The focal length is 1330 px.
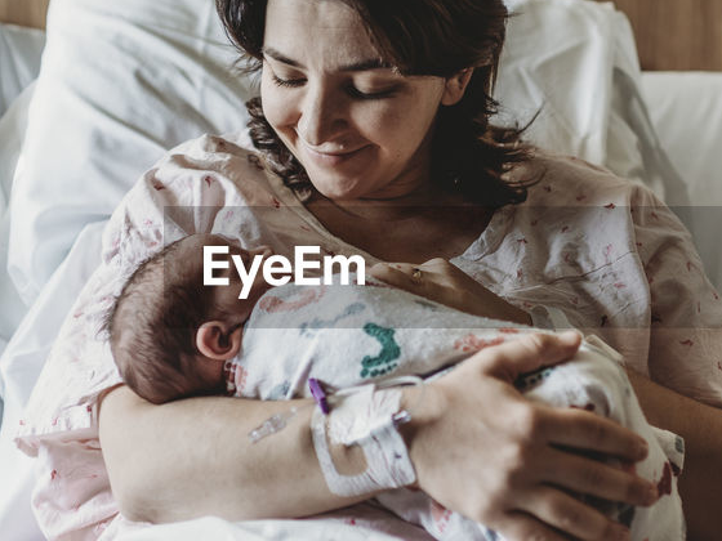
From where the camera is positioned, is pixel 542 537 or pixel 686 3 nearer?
pixel 542 537

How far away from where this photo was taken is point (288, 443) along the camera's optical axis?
3.12ft

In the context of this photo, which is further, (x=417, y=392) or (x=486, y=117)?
(x=486, y=117)

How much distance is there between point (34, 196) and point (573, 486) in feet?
2.77

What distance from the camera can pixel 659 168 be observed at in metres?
1.62

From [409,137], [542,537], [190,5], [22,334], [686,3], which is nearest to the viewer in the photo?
[542,537]

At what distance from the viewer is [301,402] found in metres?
0.97

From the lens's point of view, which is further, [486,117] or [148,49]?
[148,49]

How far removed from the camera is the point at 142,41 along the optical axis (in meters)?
1.61

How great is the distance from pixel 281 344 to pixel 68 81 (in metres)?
0.71

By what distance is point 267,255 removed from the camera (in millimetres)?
1047

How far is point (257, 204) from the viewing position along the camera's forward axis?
1207 mm

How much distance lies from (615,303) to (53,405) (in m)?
0.49

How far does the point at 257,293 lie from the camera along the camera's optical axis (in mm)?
1013

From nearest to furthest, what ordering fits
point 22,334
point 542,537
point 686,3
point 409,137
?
point 542,537 < point 409,137 < point 22,334 < point 686,3

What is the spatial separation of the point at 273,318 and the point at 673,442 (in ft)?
1.02

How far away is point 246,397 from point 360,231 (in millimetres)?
267

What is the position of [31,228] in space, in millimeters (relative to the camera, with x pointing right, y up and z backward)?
(-368, 47, -1505)

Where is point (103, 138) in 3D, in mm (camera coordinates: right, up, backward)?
(-293, 151, -1531)

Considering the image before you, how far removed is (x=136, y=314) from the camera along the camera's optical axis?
1.04m

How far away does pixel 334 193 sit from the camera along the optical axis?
119 cm

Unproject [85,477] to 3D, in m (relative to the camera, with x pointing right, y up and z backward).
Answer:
(-0.24, -0.18, -1.17)

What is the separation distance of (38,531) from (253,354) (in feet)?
1.29
